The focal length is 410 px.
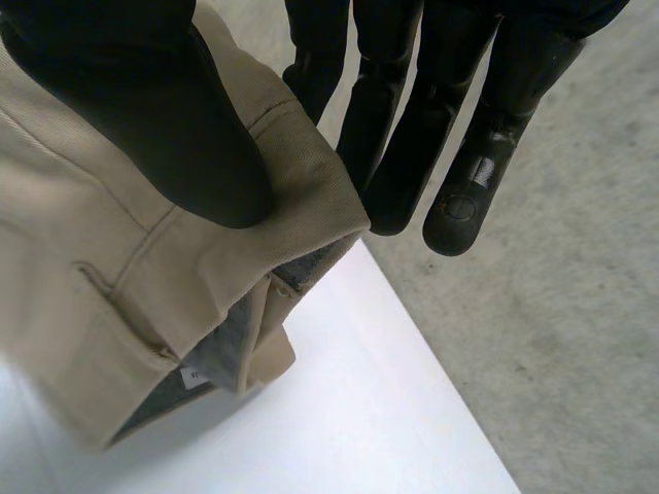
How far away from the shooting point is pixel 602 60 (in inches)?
20.41

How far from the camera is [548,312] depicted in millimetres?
578

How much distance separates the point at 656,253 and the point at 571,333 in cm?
14.7

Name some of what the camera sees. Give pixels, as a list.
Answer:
- waistband (300,206)

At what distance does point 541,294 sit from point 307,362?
365mm

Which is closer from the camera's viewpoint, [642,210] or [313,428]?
[313,428]

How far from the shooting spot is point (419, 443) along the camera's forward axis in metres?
0.49

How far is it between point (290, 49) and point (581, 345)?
690 mm

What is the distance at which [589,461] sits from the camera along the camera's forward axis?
1.865 ft

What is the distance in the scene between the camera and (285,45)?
766 millimetres

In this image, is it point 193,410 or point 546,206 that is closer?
point 193,410

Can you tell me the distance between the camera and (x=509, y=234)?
0.60 metres

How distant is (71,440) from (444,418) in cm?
48.0

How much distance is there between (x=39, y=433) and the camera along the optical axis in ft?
0.77

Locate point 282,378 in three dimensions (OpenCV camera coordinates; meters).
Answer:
(-0.042, 0.131, 0.394)

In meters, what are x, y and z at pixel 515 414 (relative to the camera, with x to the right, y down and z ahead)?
(0.289, 0.260, 0.614)

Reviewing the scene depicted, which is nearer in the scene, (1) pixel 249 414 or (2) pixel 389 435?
(1) pixel 249 414

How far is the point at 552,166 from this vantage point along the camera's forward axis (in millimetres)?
559
